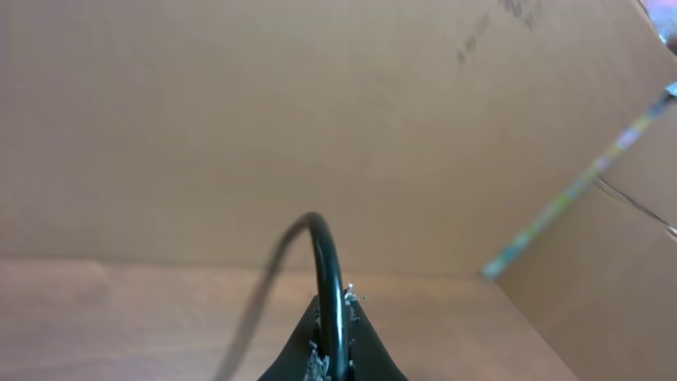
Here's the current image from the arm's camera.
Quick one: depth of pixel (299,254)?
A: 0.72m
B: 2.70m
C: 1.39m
A
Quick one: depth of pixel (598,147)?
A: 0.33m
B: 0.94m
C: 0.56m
B
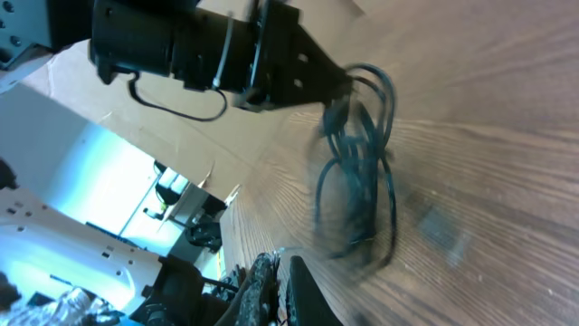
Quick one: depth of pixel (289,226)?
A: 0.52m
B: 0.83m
A
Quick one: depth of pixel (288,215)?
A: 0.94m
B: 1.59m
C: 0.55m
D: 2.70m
C
